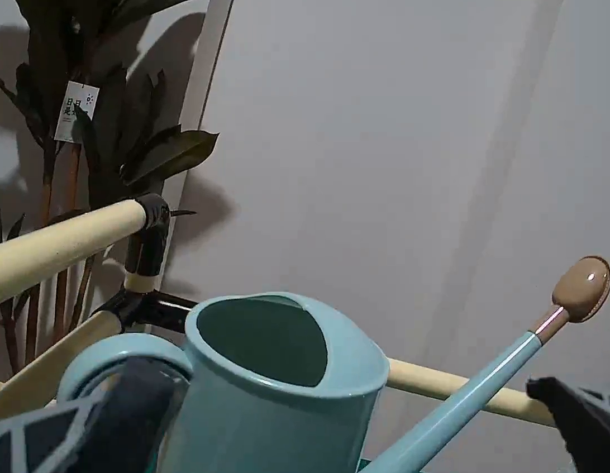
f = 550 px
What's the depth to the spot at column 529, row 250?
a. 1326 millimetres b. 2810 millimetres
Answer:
a.
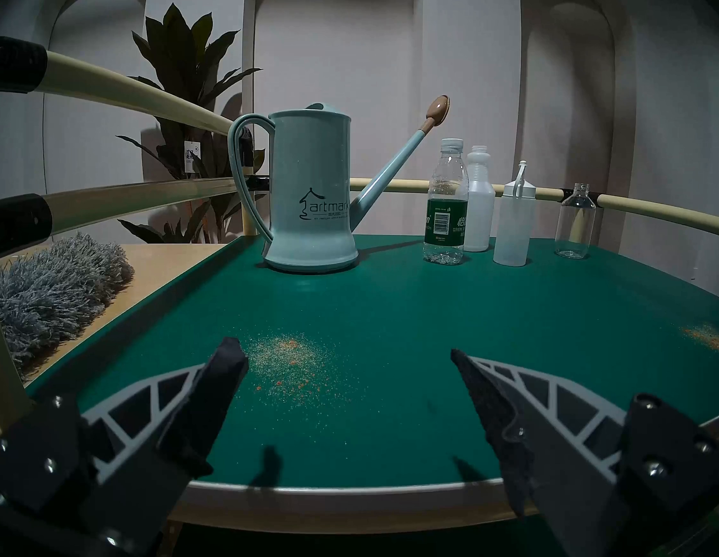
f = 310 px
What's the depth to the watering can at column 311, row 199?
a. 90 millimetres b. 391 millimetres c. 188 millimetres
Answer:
b.
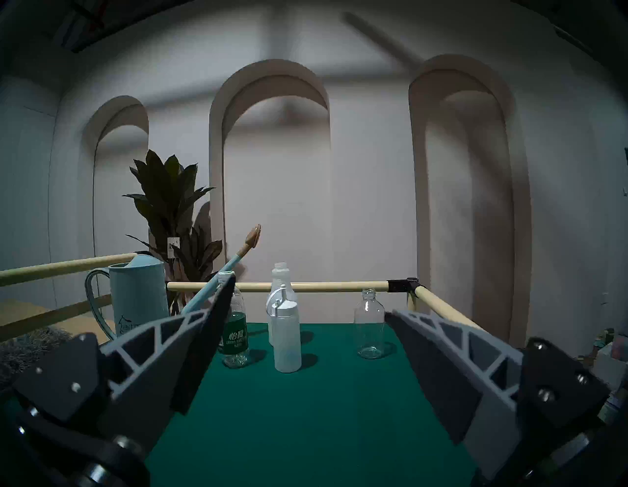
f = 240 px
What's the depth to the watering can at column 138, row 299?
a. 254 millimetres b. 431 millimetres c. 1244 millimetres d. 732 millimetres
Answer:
b.
